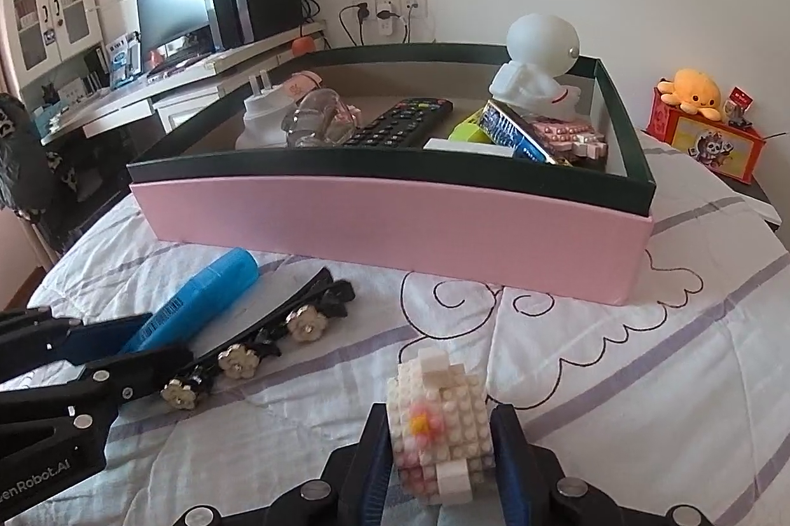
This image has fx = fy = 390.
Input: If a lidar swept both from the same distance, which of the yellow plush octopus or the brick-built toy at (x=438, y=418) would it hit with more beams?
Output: the yellow plush octopus
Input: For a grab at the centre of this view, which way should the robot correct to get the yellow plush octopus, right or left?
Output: right
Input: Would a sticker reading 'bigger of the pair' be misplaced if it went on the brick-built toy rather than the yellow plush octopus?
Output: yes
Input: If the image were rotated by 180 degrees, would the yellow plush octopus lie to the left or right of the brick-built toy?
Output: left
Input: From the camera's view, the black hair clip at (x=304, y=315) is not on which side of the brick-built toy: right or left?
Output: right
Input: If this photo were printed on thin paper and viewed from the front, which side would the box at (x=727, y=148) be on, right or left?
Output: right
